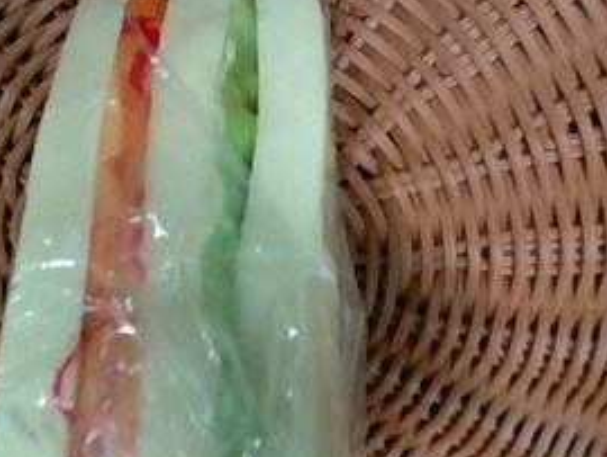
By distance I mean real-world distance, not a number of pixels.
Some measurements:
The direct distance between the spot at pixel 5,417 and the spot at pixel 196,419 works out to 1in.
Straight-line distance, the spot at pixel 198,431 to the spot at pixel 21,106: 4in.
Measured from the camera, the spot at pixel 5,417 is 5in away.
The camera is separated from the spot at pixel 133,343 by 5in.
